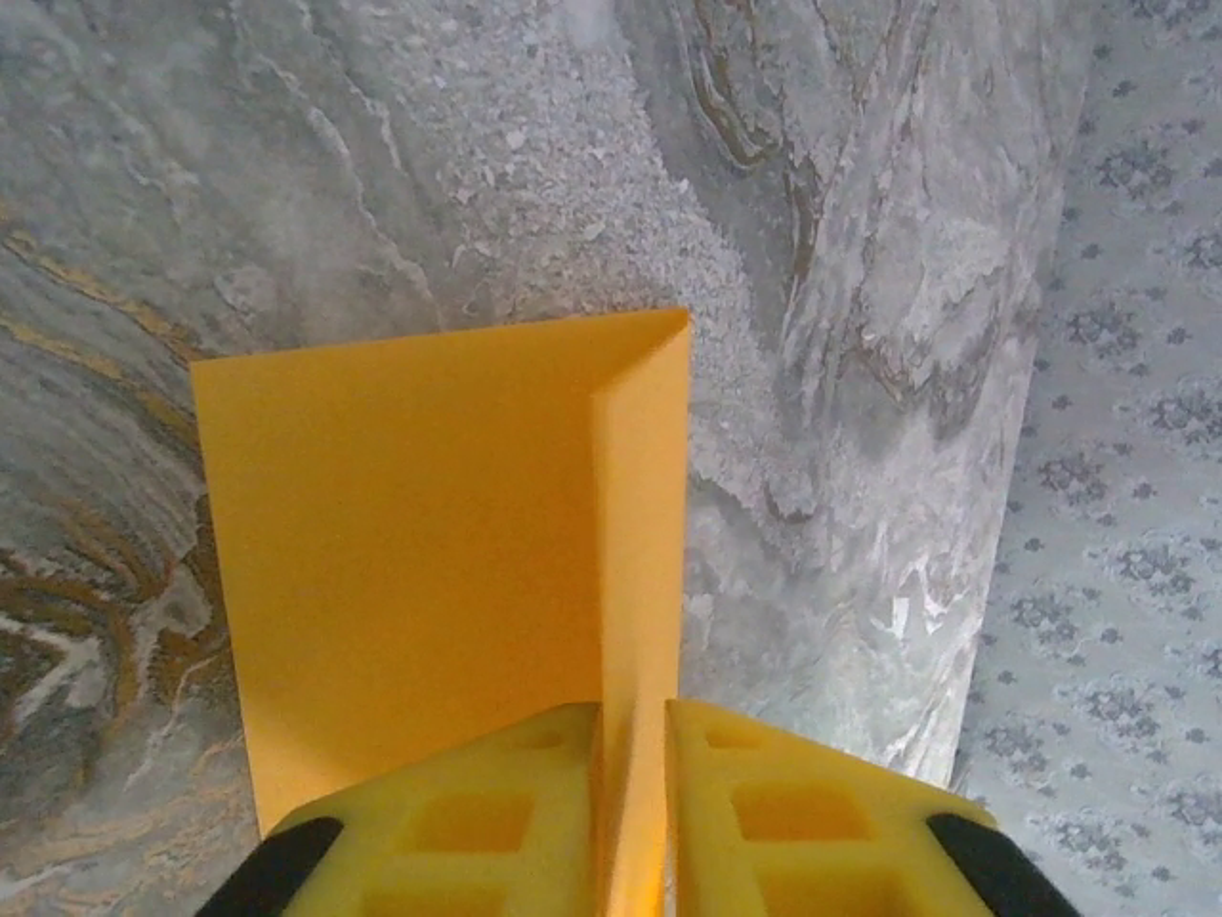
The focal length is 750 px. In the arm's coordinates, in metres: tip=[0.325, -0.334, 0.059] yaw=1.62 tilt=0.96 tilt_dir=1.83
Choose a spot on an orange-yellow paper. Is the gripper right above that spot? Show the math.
Orange-yellow paper: pixel (447, 511)
Going straight down, the gripper lands at: (497, 681)
Error right in the image ≈ -0.003 m
Error up in the image ≈ 0.025 m
Image right, in the arm's axes = (cos(yaw), sin(yaw)) = (cos(1.62), sin(1.62)) = (-0.049, 0.999)
Image up, in the arm's axes = (-sin(yaw), cos(yaw)) = (-0.999, -0.049)
Move = error right × image right + error up × image up = -0.003 × (-0.049, 0.999) + 0.025 × (-0.999, -0.049) = (-0.025, -0.004) m
Target = tip + move = (0.325, -0.334) + (-0.025, -0.004) = (0.300, -0.338) m
Length of the move = √((-0.025)² + (-0.004)²) = 0.025 m
Lined up (within 0.02 m)? 0.025 ≥ 0.02, so no
